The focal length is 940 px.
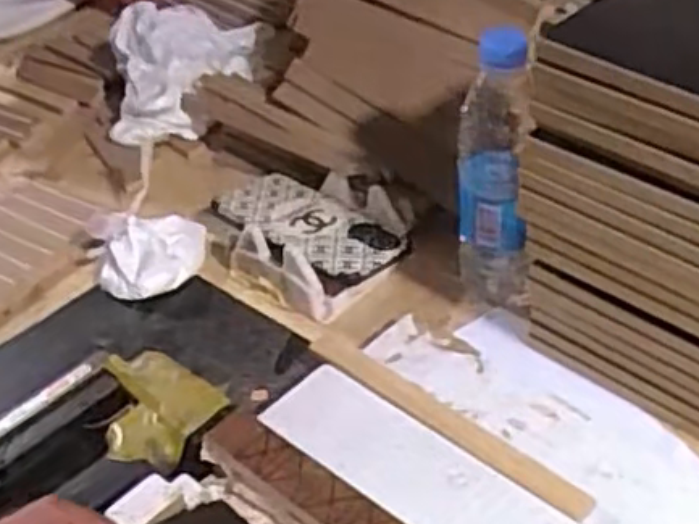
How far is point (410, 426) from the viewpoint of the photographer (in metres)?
0.60

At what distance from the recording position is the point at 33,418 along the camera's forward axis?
25.65 inches

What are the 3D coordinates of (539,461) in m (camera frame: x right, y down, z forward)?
(0.120, 0.126, 0.575)

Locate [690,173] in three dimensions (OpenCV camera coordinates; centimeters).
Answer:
(18.4, -4.8, 48.4)

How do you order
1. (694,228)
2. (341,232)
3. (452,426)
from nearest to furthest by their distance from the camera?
1. (694,228)
2. (452,426)
3. (341,232)

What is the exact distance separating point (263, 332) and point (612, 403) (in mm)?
268

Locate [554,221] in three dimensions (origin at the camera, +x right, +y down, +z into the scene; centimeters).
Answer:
(13.0, -2.6, 57.9)

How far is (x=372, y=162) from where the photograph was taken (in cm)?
79.6

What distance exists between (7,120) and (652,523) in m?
0.72

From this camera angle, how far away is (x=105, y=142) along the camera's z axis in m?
0.91

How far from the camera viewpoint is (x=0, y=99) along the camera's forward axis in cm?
98.9

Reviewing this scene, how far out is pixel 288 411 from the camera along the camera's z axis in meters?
0.62

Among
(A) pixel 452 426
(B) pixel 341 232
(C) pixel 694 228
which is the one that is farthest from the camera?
(B) pixel 341 232

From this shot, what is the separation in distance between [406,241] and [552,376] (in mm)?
169

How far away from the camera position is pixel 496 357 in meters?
0.68

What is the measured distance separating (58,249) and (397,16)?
33.9 cm

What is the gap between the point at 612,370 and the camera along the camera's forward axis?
636mm

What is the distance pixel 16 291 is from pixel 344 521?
372 mm

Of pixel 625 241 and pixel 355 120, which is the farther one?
pixel 355 120

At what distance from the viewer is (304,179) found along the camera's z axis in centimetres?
83.4

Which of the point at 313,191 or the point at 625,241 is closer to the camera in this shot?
the point at 625,241

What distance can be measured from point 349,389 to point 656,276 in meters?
0.22
